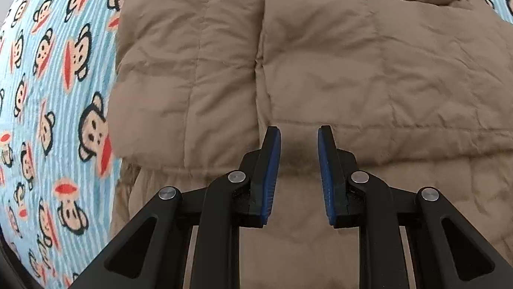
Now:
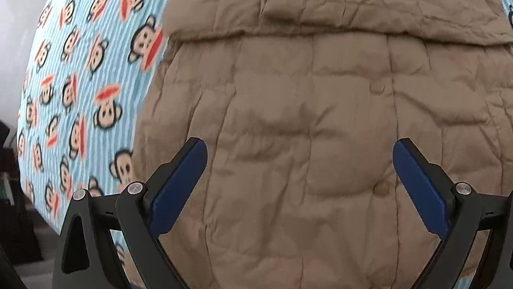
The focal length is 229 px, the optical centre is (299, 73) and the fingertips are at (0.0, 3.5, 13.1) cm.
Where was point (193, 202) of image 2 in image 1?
out of view
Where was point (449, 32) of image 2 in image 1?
[499, 144]
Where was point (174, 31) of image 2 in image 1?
[125, 156]
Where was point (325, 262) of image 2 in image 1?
out of view
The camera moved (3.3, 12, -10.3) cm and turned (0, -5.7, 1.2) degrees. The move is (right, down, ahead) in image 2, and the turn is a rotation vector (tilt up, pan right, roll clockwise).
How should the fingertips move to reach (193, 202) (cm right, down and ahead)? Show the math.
Same point in image 1: out of view, so can't triangulate
Estimated depth: about 20.1 cm
Right of the camera: about -11.5 cm
Down from the camera: about 13.9 cm
Offset = (right, down, depth) - fingertips = (-11.5, 13.9, 20.1) - (0.0, 3.5, 13.1) = (-11.5, 10.4, 7.0) cm
Would the fingertips close on that exact spot? no
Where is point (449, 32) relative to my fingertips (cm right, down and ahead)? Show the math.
Same point in image 1: (499, 144)
Lens distortion: too large to triangulate
Estimated depth: about 24.3 cm
Right of the camera: about 19.1 cm
Down from the camera: about -5.2 cm
Offset = (right, down, depth) - fingertips = (19.1, -5.2, 24.3) - (0.0, 3.5, 13.1) = (19.1, -8.7, 11.2) cm
Would the fingertips close on that exact spot? no
